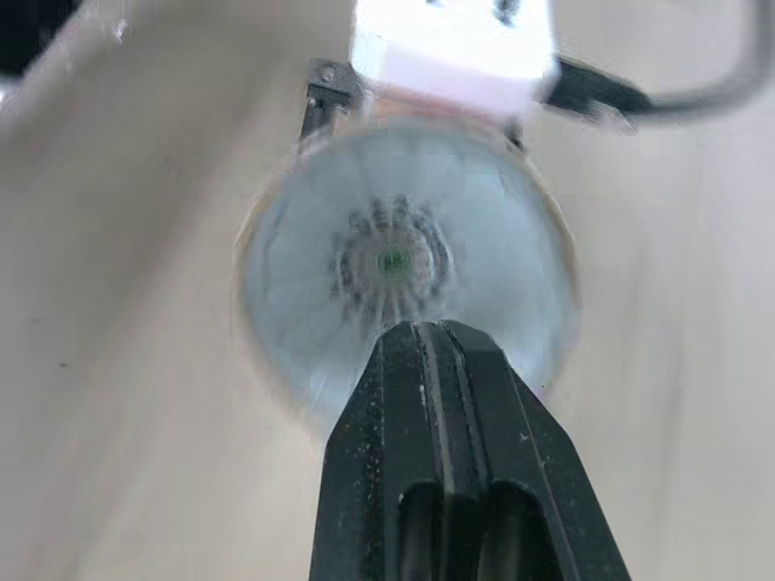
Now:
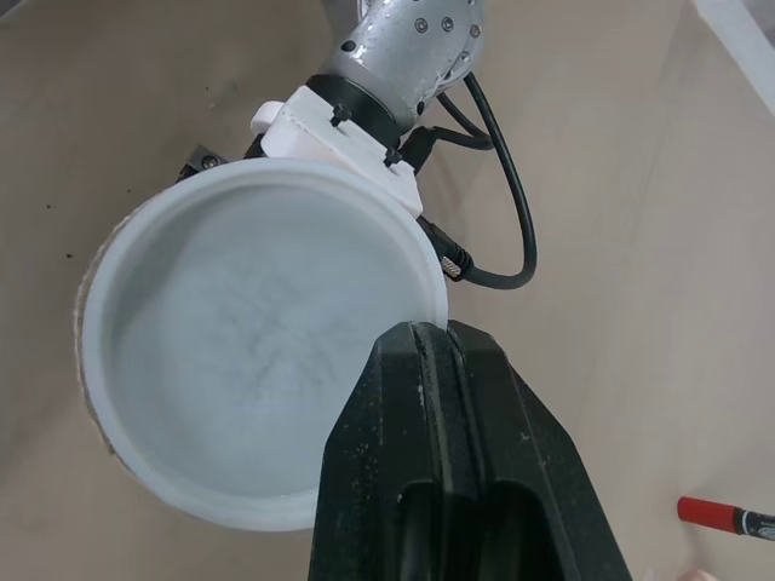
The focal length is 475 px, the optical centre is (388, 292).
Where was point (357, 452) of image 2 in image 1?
on the gripper
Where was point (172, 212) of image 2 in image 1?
moved
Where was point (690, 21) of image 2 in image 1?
out of view
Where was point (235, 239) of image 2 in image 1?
moved
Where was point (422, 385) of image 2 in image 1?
on the gripper
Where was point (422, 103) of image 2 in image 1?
moved
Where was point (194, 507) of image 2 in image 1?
moved
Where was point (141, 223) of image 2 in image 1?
moved
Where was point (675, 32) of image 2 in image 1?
out of view
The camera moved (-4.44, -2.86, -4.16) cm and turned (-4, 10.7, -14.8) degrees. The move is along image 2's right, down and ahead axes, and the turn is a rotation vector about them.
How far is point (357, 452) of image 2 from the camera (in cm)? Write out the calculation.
In image 1: it moves with the camera, so can't triangulate
Depth ~ 6.1 cm
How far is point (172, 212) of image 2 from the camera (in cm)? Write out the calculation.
In image 1: it moved, so can't triangulate
Depth ~ 8.5 cm
